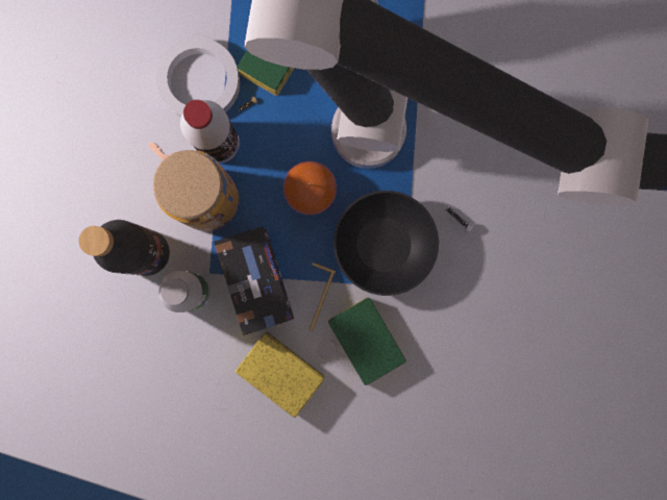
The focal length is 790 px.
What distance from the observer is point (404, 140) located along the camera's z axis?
1.03 m

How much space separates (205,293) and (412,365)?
0.909ft

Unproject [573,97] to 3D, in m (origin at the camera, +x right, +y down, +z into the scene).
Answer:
(0.314, -0.200, 1.037)

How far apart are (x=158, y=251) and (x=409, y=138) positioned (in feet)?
1.15

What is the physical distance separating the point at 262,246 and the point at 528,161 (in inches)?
14.44

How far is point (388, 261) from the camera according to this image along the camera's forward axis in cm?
101.7

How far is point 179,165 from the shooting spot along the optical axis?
2.882ft

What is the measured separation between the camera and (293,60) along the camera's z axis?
2.038 feet

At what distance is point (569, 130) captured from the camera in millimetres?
692

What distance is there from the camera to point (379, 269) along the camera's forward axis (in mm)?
1016

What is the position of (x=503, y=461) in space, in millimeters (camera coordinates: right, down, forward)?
(217, 270, 1010)

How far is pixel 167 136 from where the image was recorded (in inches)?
40.52

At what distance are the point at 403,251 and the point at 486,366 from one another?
18.1 centimetres

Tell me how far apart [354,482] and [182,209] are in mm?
412

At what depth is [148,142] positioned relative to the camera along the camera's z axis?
102.9 cm

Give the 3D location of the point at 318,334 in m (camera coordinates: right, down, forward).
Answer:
(-0.019, 0.109, 1.017)

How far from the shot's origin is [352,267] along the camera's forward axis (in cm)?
100.3

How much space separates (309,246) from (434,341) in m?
0.20
